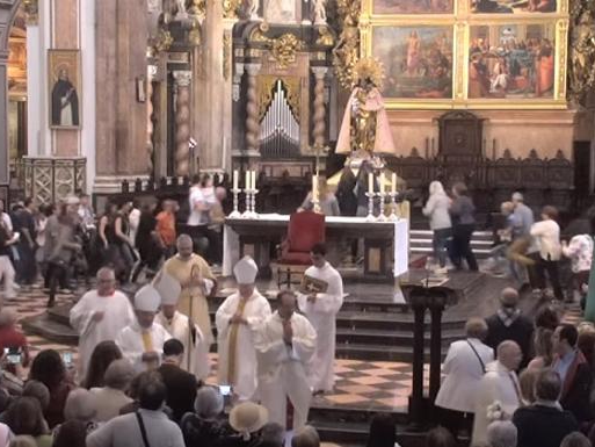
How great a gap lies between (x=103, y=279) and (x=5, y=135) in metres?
15.3

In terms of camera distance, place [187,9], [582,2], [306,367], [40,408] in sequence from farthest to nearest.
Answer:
[582,2] > [187,9] > [306,367] > [40,408]

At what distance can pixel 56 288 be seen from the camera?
17.6 meters

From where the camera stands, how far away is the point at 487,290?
17.9m

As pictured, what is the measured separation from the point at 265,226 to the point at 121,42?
5.83 m

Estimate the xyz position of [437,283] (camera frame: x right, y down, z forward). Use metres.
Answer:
(1.96, 0.84, 17.56)

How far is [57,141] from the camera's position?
21448 mm

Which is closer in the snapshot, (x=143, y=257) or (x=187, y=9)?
(x=143, y=257)

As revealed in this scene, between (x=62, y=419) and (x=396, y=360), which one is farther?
(x=396, y=360)

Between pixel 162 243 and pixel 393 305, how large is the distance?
443cm

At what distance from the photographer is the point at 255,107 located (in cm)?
3168

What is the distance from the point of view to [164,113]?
1063 inches

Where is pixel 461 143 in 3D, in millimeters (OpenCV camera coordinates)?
(4130, -2021, 31756)

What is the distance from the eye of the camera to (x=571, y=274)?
59.7ft

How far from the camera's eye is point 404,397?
1200 cm

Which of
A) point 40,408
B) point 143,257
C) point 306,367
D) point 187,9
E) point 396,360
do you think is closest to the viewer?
point 40,408

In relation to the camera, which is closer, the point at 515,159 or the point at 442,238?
the point at 442,238

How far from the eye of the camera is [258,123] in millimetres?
31792

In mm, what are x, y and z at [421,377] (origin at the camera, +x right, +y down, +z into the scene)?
(1037, 1289, 10505)

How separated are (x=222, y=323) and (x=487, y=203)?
1978 cm

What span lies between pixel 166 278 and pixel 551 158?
74.3 ft

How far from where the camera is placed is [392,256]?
1777cm

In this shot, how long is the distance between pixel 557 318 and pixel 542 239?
24.5 ft
